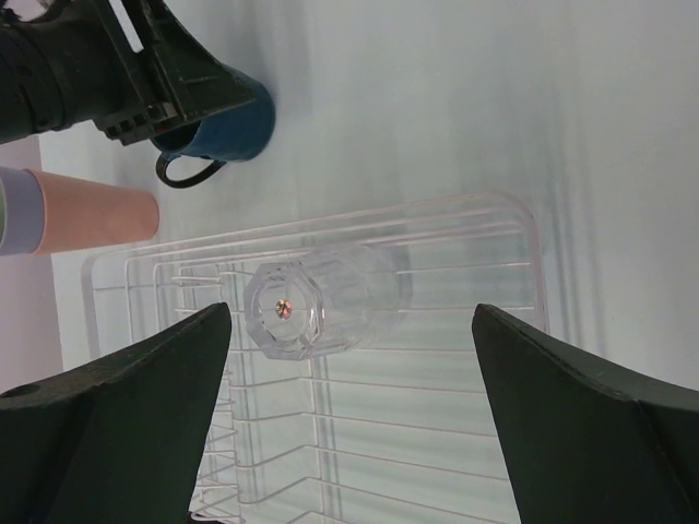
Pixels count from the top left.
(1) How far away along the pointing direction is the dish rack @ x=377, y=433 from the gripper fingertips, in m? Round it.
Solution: 0.04m or so.
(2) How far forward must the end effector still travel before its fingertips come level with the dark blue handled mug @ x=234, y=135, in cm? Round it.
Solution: Estimated 25cm.
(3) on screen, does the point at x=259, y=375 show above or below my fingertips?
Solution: In the picture, the point at x=259, y=375 is below the fingertips.
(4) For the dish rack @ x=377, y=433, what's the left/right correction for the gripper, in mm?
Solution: That's 21mm to the right.
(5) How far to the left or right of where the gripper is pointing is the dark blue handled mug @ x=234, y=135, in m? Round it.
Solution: Roughly 0.11m to the left.
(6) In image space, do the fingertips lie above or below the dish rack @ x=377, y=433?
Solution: The fingertips appear above the dish rack @ x=377, y=433 in the shot.
